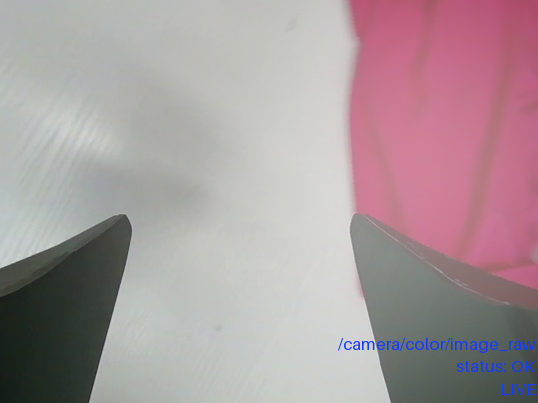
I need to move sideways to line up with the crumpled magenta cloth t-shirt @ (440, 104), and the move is 16.3 centimeters right.
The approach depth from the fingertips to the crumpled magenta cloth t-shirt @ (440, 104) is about 16.5 centimeters.
